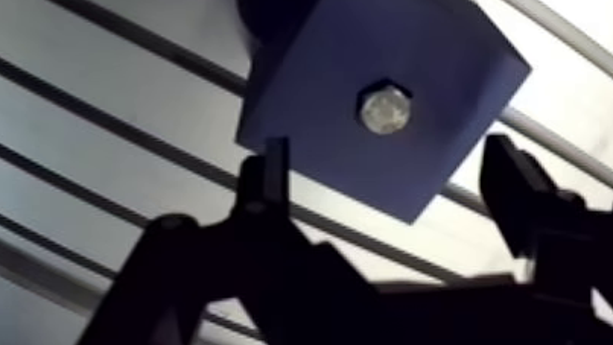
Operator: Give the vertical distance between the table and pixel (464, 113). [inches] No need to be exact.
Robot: 3 inches
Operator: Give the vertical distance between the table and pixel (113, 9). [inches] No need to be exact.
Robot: 0 inches
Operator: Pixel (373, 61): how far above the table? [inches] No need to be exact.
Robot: 3 inches
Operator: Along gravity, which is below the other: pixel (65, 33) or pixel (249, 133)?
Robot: Pixel (65, 33)
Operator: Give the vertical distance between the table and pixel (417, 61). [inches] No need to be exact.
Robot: 3 inches
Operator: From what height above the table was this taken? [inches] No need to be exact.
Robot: 9 inches
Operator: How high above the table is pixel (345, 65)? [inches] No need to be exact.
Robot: 3 inches
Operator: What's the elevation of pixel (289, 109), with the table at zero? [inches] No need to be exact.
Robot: 3 inches
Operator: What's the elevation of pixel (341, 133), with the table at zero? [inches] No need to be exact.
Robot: 3 inches
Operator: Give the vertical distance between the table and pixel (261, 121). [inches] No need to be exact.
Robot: 3 inches
